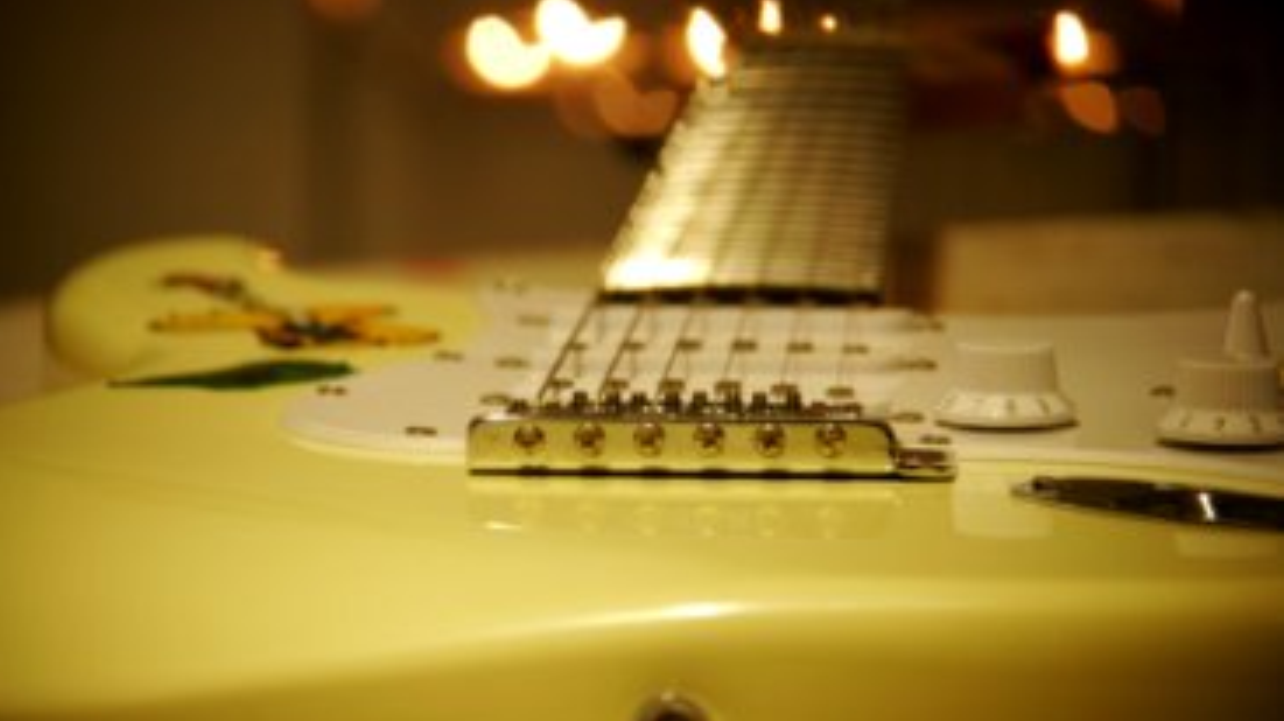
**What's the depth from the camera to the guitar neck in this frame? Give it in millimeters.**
Around 692 mm.

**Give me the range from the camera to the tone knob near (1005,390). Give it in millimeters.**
I'd say 511 mm.

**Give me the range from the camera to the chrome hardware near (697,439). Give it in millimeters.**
488 mm from the camera.

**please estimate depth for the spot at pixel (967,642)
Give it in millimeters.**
Looks like 414 mm.

